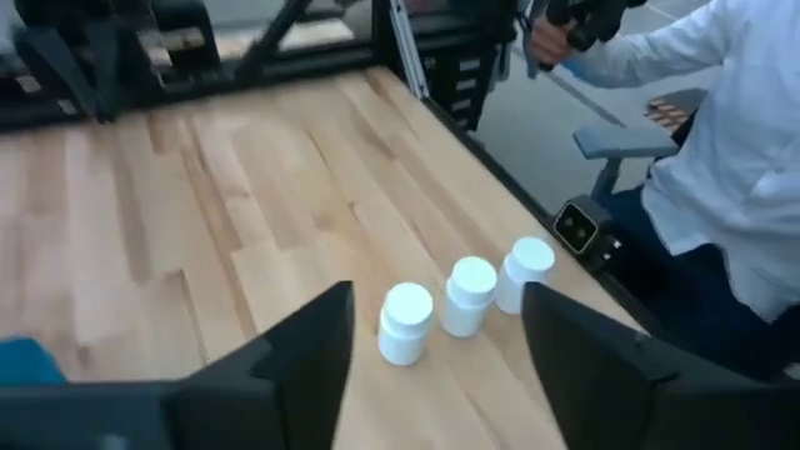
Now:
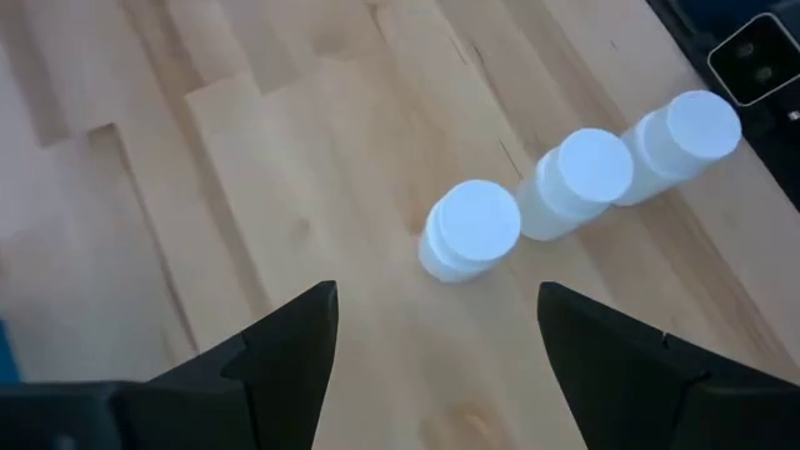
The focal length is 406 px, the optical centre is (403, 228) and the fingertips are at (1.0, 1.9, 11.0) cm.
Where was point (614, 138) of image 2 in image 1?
[484, 261]
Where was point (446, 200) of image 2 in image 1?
[390, 294]
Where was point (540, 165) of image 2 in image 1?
[448, 281]
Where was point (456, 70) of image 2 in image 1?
[402, 235]
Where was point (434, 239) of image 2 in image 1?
[385, 320]
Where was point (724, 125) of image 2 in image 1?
[545, 253]
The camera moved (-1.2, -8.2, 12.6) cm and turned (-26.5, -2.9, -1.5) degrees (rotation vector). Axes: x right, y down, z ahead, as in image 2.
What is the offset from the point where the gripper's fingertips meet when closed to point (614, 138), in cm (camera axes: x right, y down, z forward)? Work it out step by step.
In image 1: (484, 261)
Lens distortion: small
Corrected for the turn = (484, 261) rotated by (26.5, 2.9, 1.5) degrees = (514, 67)
Disparity in x = 514 - 614 = -100 px
Pixels from centre = 514 - 403 = 111 px
Depth = (focal length × move right - pixels from centre × move ahead) / disparity = (406 × (-1.2) - 111 × 12.6) / (-100) = (-487.2 - 1398.6) / (-100) = -1885.8 / (-100) = 18.9 cm
Right of the camera = (x - centre x) × depth / focal length = (614 - 403) × 18.9 / 406 = 9.8 cm
Down from the camera = (y - centre y) × depth / focal length = (138 - 228) × 18.9 / 406 = -4.2 cm
From the fingertips = (right, down, depth) - fingertips = (9.8, -4.2, 18.9) - (1.0, 1.9, 11.0) = (8.8, -6.1, 7.9) cm
Would the fingertips close on that exact spot? no
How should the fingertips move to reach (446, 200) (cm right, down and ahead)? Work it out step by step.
In image 1: (390, 294)
Lens distortion: small
Corrected for the turn = (390, 294) rotated by (26.5, 2.9, 1.5) degrees = (412, 102)
Disparity in y = 102 - 200 = -98 px
Pixels from centre = 102 - 228 = -126 px
Depth = (focal length × move down - pixels from centre × move ahead) / disparity = (406 × (-8.2) - (-126) × 12.6) / (-98) = (-3329.2 - (-1587.6)) / (-98) = -1741.6 / (-98) = 17.8 cm
Right of the camera = (x - centre x) × depth / focal length = (446 - 403) × 17.8 / 406 = 1.9 cm
Down from the camera = (y - centre y) × depth / focal length = (200 - 228) × 17.8 / 406 = -1.2 cm
From the fingertips = (right, down, depth) - fingertips = (1.9, -1.2, 17.8) - (1.0, 1.9, 11.0) = (0.9, -3.1, 6.8) cm
Would the fingertips close on that exact spot? no
